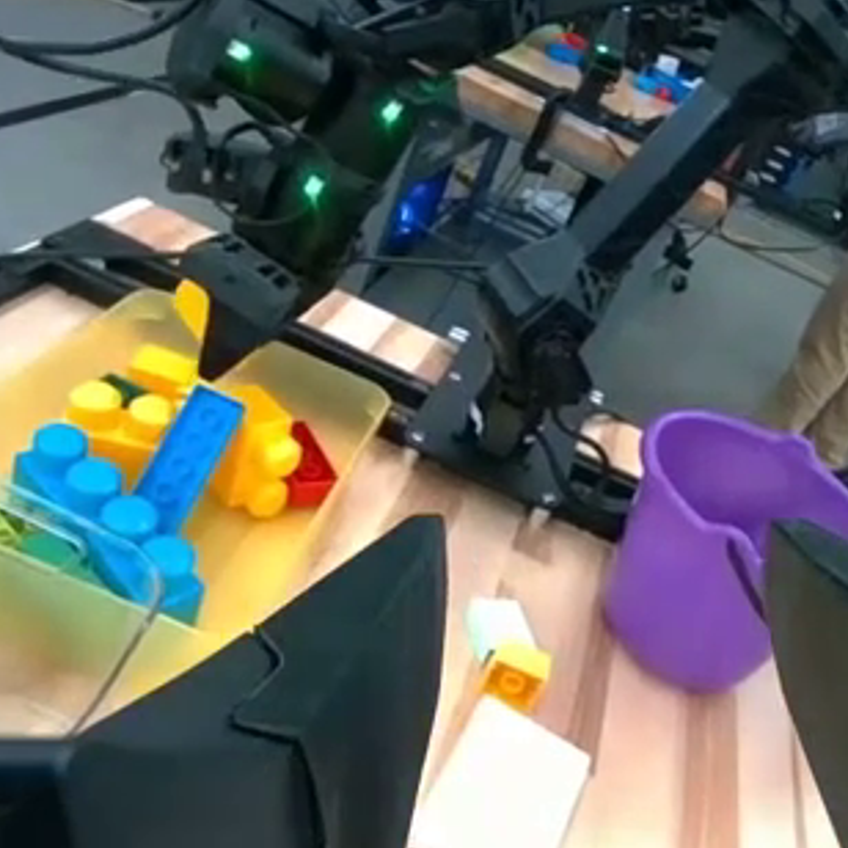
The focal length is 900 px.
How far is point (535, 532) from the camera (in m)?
0.659
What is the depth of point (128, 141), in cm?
285.1
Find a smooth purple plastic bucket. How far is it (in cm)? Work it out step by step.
Position in the image: (739, 477)
Edges: (616, 634), (807, 443)
Size in the image = √((807 − 616)² + (634 − 443)²) = 270 px
True size ≈ 18.5 cm
Depth = focal length × true size / size in the image = 900 × 18.5 / 270 = 61.7 cm
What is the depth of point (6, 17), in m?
3.293
